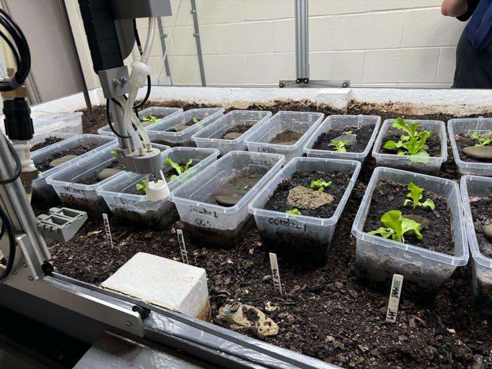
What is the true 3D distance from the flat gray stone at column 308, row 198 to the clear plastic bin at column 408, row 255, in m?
0.238 meters
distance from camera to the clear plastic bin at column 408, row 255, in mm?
679 millimeters
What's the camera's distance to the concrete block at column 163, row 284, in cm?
69.1 centimeters
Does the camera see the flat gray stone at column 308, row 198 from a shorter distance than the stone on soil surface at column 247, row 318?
Nope
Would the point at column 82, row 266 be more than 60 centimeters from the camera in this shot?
Yep
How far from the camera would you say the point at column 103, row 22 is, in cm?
55.4 centimeters
